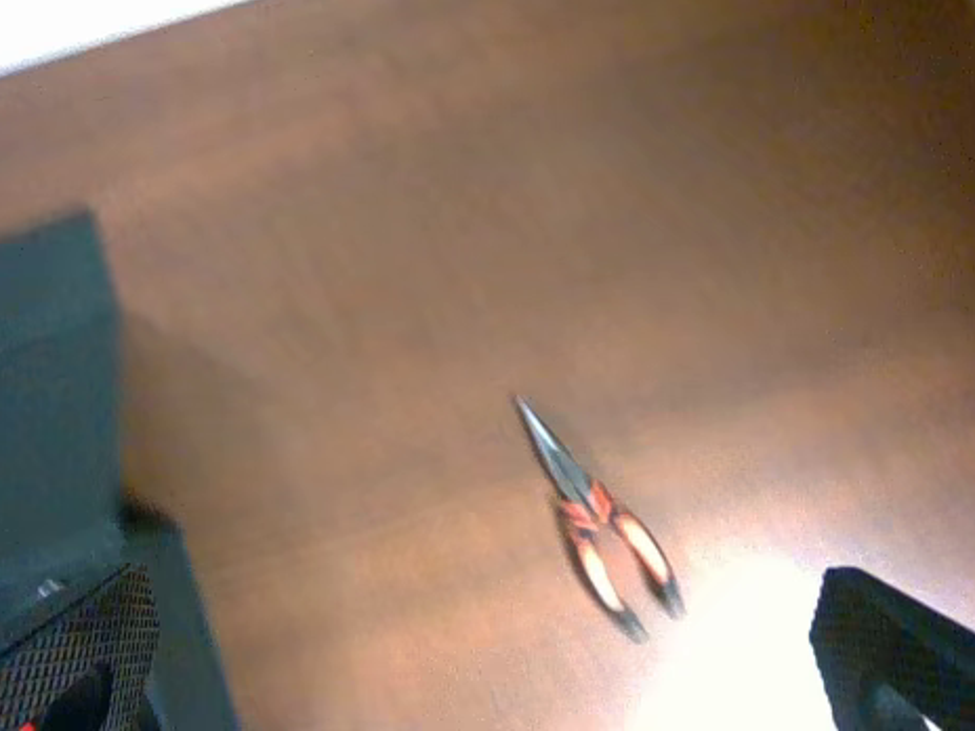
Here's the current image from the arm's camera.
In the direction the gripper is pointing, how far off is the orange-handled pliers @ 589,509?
31.0 cm
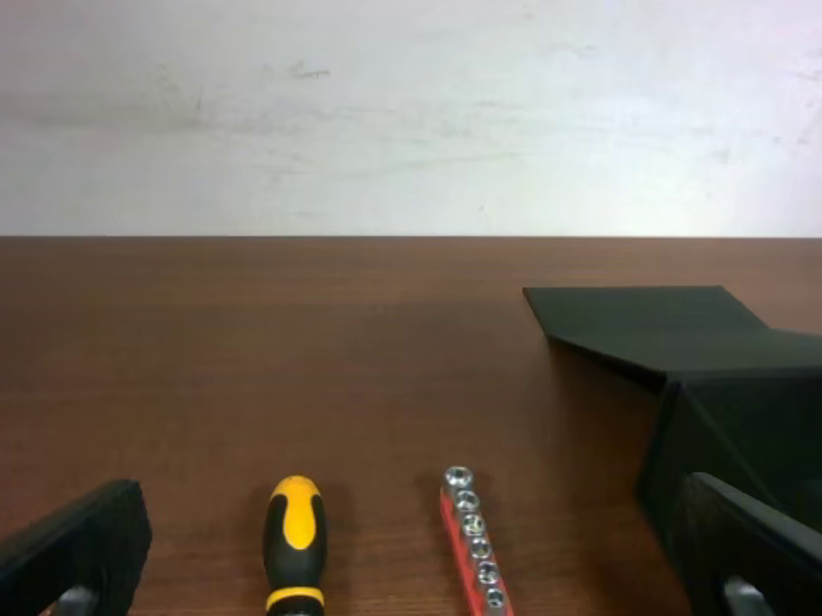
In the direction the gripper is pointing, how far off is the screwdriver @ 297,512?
12.1 cm
